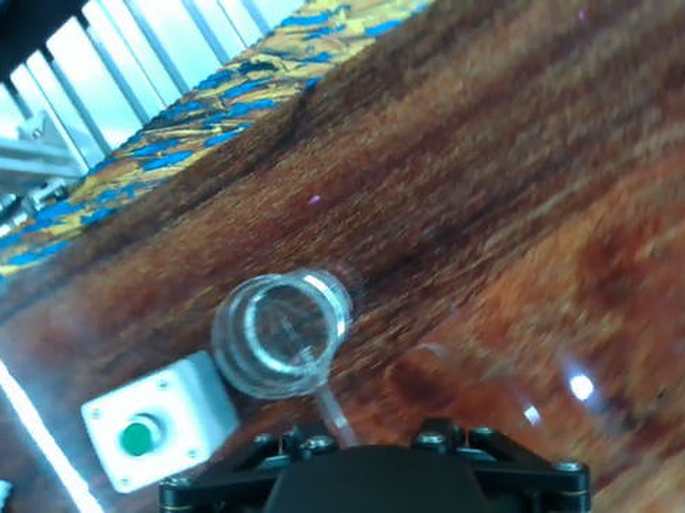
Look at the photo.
Operator: What's the distance from my viewpoint to the spot at (153,238)?
Robot: The spot at (153,238) sits 21.0 inches from the camera.
Operator: For this image, determine the depth of the spot at (550,379).
Robot: The spot at (550,379) lies at roughly 19.6 inches from the camera.
Operator: Tell me the distance from the camera to the spot at (109,81).
Robot: The z-distance from the camera to the spot at (109,81) is 20.9 inches.
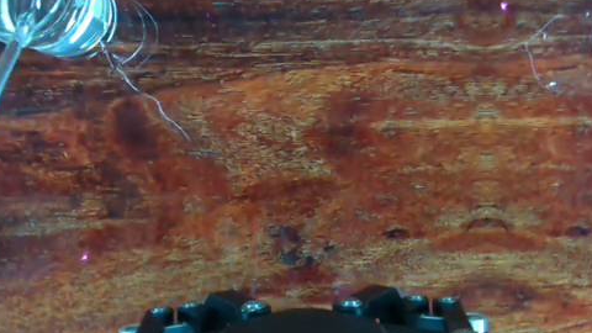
Operator: What's the distance from my viewpoint to the spot at (545,286)?
Robot: The spot at (545,286) sits 18.2 inches from the camera.
Operator: For this image, determine the depth of the spot at (115,296).
Robot: The spot at (115,296) lies at roughly 18.4 inches from the camera.
Operator: Tell me the distance from the camera to the spot at (109,88).
Robot: The z-distance from the camera to the spot at (109,88) is 18.1 inches.
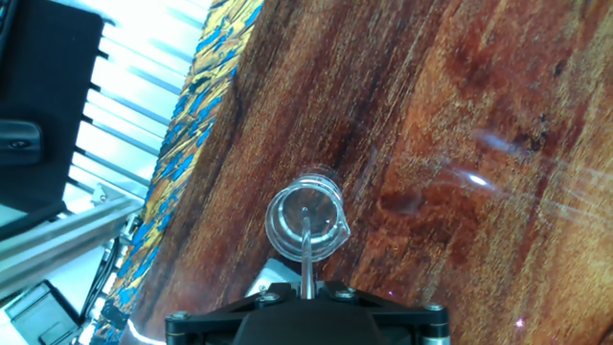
Operator: What's the distance from my viewpoint to the spot at (452,77)?
Robot: The spot at (452,77) sits 19.6 inches from the camera.
Operator: For this image, determine the depth of the spot at (84,270).
Robot: The spot at (84,270) lies at roughly 21.8 inches from the camera.
Operator: Tell me the distance from the camera to the spot at (572,164).
Robot: The z-distance from the camera to the spot at (572,164) is 19.8 inches.
